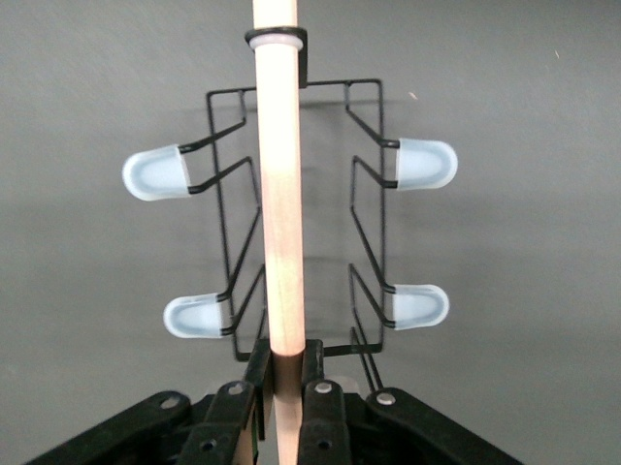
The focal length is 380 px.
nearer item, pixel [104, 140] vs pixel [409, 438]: pixel [409, 438]
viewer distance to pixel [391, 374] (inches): 16.2
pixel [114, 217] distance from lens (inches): 14.2
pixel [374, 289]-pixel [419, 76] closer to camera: pixel [419, 76]
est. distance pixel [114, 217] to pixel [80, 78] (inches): 4.9
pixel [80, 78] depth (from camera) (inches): 12.9
